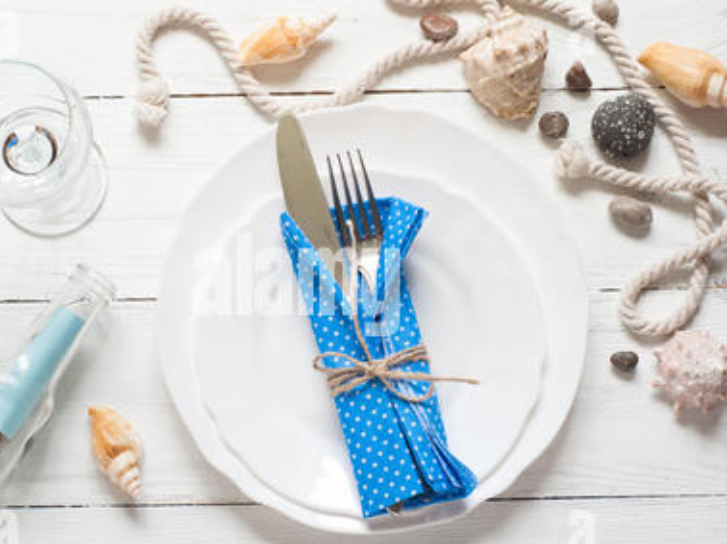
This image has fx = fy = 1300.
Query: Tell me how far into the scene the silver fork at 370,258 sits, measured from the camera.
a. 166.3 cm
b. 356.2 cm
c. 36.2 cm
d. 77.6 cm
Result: d
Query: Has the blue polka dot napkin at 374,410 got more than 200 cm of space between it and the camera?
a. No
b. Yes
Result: a
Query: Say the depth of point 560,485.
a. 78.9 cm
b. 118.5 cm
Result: a
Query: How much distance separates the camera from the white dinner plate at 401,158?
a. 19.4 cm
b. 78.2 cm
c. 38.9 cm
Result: b
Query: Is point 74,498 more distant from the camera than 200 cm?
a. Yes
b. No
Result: b
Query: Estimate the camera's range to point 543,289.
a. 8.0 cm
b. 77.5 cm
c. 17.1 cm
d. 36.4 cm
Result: b
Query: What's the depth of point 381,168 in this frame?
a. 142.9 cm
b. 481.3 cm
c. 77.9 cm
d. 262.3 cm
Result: c
